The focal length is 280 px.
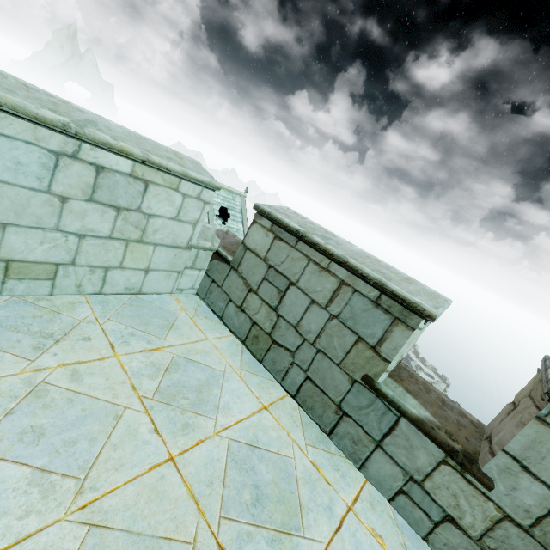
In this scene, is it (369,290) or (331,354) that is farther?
(331,354)

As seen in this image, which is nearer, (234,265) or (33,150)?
(33,150)

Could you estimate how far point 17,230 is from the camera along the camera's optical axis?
2334 millimetres

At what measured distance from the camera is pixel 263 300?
3.42m

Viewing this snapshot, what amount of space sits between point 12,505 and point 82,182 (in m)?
2.30

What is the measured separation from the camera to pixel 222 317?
12.6ft

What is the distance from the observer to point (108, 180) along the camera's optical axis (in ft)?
8.52

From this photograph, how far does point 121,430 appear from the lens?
196 cm

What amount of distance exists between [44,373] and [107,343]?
0.56 m

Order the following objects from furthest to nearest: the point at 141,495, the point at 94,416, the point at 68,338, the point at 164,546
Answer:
the point at 68,338
the point at 94,416
the point at 141,495
the point at 164,546

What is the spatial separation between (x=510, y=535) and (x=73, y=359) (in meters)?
3.57

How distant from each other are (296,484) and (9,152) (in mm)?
3377

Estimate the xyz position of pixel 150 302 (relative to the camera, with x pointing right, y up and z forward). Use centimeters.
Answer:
(-158, -34, 349)

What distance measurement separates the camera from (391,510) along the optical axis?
2.41 metres

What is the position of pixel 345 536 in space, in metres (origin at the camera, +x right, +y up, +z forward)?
(0.52, -1.93, 2.03)

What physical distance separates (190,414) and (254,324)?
4.51ft

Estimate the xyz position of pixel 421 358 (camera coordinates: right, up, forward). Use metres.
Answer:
(42.33, -24.20, 79.44)

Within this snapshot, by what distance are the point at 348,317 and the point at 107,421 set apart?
2.18 m

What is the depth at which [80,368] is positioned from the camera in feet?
7.34

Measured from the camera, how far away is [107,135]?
247 centimetres

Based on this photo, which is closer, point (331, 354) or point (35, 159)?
point (35, 159)

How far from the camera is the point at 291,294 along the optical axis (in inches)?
125

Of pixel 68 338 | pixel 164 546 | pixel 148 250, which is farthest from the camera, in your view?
pixel 148 250
